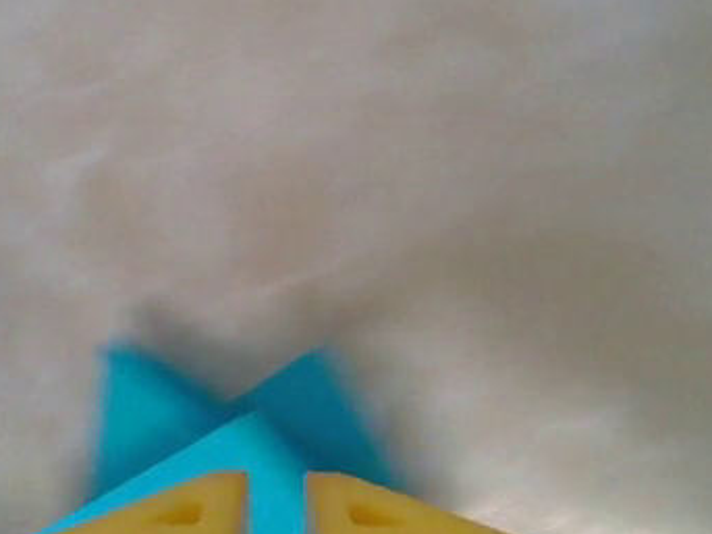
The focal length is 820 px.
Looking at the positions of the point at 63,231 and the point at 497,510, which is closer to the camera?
the point at 497,510

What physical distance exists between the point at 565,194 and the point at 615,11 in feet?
0.074

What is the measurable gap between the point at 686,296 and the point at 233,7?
3.10 inches

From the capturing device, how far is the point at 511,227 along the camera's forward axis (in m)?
0.110

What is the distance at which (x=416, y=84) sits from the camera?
0.369 feet

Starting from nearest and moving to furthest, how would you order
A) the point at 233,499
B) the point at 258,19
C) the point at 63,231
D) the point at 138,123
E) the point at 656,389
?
the point at 233,499, the point at 656,389, the point at 258,19, the point at 138,123, the point at 63,231

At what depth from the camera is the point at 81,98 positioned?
0.155m

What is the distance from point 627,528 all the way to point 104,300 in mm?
104

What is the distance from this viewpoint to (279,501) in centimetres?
13.7

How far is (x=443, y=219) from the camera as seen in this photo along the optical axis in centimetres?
11.5

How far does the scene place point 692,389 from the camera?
0.332ft

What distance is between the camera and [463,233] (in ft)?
0.373

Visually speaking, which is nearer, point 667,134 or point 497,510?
point 667,134

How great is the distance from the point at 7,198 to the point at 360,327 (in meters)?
0.096

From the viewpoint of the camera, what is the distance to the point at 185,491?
0.279ft

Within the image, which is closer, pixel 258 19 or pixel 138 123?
pixel 258 19

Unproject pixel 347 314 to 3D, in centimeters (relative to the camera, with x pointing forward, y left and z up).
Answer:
(12.8, 0.2, -0.7)

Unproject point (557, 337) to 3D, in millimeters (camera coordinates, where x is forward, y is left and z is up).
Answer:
(109, -26, -9)

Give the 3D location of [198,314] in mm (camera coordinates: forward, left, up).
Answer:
(148, 29, -9)

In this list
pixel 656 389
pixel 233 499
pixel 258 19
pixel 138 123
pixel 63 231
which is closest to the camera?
pixel 233 499

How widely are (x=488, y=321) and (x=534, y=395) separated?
11 mm

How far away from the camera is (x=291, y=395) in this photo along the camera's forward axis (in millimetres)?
137
